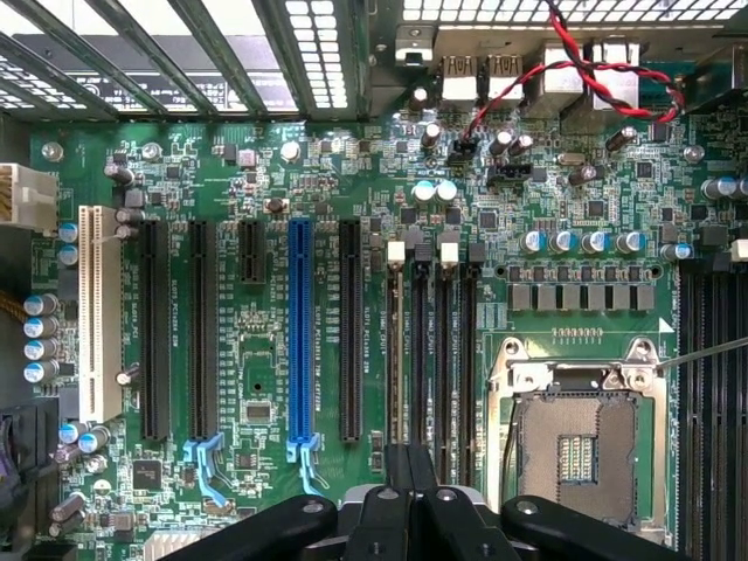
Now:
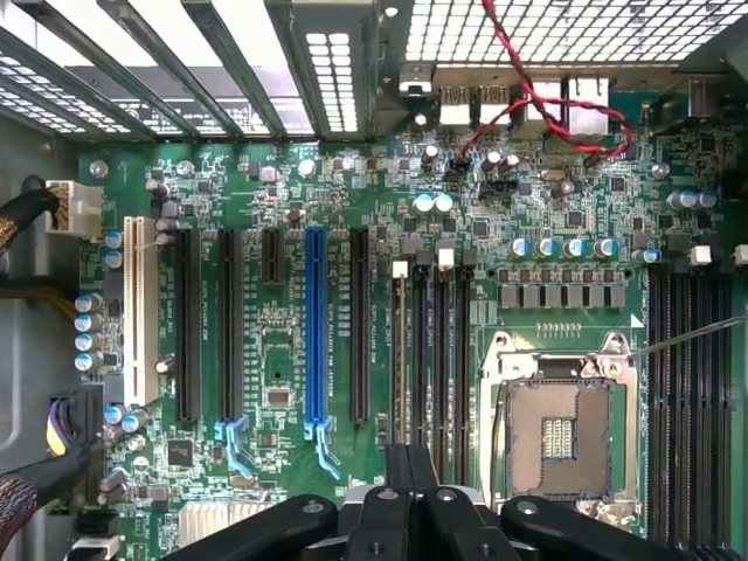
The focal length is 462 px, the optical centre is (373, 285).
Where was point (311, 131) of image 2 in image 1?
[295, 108]
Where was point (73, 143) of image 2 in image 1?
[23, 121]
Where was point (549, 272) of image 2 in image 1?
[567, 270]
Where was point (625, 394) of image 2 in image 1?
[653, 408]
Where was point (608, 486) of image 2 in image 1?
[633, 514]
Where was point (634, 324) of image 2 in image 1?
[662, 329]
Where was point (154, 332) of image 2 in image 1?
[116, 338]
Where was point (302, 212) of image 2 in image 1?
[285, 201]
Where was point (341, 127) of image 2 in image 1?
[329, 103]
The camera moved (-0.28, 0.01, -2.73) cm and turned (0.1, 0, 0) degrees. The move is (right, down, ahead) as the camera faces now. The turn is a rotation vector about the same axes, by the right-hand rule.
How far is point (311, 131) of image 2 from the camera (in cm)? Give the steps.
Match in image 1: (295, 108)
Lens distortion: small
Corrected for the turn = (295, 108) rotated by (-0.1, 0, 0) degrees = (295, 109)
Disparity in y = 109 - 131 = -22 px
Pixels from centre = 109 - 285 = -176 px
Depth = (focal length * move down - pixels from centre * move ahead) / disparity = (462 * 0.01 - (-176) * (-2.73)) / (-22) = (4.62 - 480.48) / (-22) = -475.86 / (-22) = 21.6 cm
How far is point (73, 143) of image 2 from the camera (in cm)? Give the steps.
Match in image 1: (23, 121)
Lens distortion: small
Corrected for the turn = (23, 121) rotated by (-0.1, 0, 0) degrees = (23, 122)
Disparity in x = 23 - 73 = -50 px
Pixels from centre = 23 - 373 = -350 px
Depth = (focal length * move right - pixels from centre * move ahead) / disparity = (462 * (-0.28) - (-350) * (-2.73)) / (-50) = (-129.36 - 955.5) / (-50) = -1084.86 / (-50) = 21.7 cm
